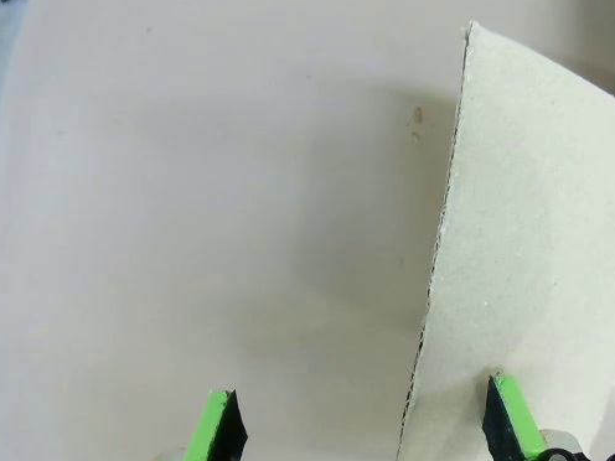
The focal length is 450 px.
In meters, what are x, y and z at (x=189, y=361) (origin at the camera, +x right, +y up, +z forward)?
(-0.083, -0.090, 0.298)

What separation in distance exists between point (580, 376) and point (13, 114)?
0.410 m

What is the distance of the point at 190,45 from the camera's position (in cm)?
28.2

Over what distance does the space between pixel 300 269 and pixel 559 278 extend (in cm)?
16.7

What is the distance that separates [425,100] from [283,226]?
12.0 centimetres

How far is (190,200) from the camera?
28.9 centimetres

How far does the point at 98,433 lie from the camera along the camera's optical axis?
312mm

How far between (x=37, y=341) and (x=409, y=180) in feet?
1.009

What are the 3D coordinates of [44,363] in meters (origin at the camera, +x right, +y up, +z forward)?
(-0.216, -0.104, 0.312)

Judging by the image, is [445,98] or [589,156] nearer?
[589,156]

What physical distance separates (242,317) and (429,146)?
16.4 centimetres

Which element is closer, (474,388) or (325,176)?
(474,388)

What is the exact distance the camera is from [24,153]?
0.300m

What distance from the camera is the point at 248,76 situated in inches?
11.00

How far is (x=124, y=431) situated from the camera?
1.013ft

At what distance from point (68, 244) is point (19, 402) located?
16.0 centimetres

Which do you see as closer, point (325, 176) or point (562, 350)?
point (562, 350)

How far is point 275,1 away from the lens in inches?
10.80

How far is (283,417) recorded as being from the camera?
29.5 cm

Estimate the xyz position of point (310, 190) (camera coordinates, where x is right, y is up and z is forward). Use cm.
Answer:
(0.2, 2.5, 28.1)

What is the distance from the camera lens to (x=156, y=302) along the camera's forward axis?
29.7cm
